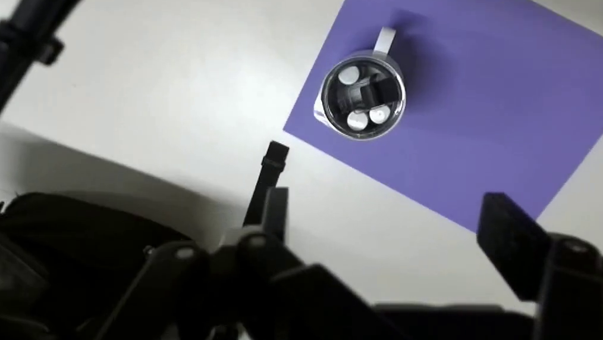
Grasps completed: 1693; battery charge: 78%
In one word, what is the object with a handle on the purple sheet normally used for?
Drinking
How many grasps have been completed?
1693 grasps
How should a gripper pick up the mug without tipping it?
Grip it gently by its sides or handle and lift it straight up, keeping it level.
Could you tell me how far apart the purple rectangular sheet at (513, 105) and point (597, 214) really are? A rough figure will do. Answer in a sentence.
The segment joining the purple rectangular sheet at (513, 105) and point (597, 214) has a length of 17 centimetres.
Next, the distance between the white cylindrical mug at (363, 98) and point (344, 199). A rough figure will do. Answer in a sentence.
A string stretched from the white cylindrical mug at (363, 98) to point (344, 199) would measure 18 centimetres.
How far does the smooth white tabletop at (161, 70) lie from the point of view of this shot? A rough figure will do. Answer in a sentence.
The z-distance from the camera to the smooth white tabletop at (161, 70) is 57 centimetres.
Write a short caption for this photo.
Mug on a purple sheet, from above
